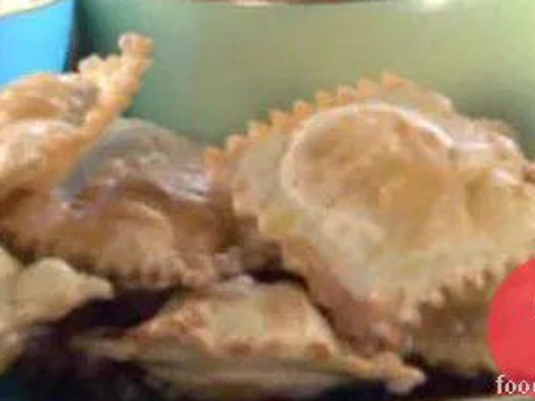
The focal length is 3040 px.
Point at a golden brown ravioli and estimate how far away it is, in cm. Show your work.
Location: (250, 345)
Opposite edges: (79, 342), (422, 375)
Size in pixels = sqrt((422 - 79)**2 + (375 - 342)**2) = 345 px
True size ~ 5.5 cm
Distance from the camera = focal length * true size / size in pixels = 3040 * 5.5 / 345 = 48.5 cm
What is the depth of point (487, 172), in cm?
49.8
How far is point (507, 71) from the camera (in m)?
0.600
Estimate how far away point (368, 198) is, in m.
0.494
